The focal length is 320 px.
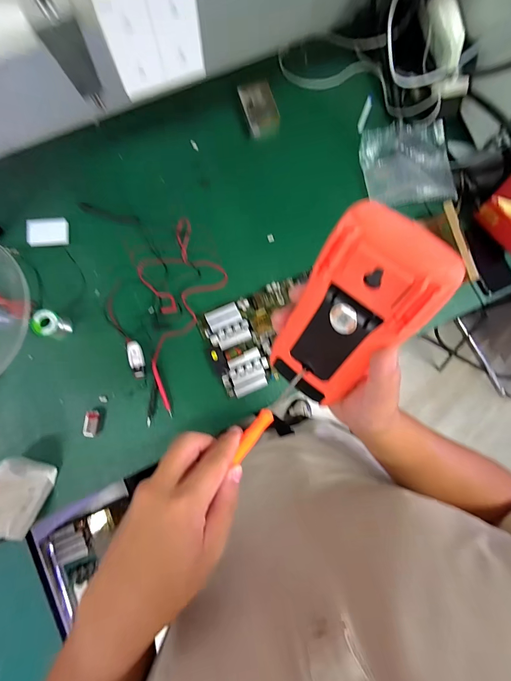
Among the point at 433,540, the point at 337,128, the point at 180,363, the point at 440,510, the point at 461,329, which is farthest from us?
the point at 461,329

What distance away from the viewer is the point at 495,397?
1.50 meters

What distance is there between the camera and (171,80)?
33.6 cm

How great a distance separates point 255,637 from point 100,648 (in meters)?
0.10

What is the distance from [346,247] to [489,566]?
0.750 ft

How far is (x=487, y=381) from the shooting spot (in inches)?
59.24

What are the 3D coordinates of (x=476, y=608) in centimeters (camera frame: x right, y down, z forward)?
(13.0, 15.8, 19.0)

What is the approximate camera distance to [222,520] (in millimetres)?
238

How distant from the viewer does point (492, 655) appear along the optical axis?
17.0cm

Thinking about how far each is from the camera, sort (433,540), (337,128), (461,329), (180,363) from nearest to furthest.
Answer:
(433,540), (180,363), (337,128), (461,329)

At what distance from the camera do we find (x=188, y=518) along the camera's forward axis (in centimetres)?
20.9

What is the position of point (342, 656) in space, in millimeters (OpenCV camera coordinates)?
(50, 181, 185)

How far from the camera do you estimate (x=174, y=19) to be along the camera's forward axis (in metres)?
0.29

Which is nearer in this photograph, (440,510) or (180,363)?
(440,510)

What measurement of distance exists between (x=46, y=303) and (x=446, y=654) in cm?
82.0

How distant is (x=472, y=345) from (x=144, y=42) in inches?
64.78

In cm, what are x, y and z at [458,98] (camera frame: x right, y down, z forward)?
(47.9, -57.1, 76.1)

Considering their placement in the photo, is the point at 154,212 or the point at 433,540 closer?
the point at 433,540

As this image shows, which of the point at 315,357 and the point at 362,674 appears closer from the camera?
the point at 362,674

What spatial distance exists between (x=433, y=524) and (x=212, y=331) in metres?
0.52

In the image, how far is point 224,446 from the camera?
0.26m

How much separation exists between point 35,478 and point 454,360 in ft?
5.20

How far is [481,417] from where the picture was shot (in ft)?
4.98
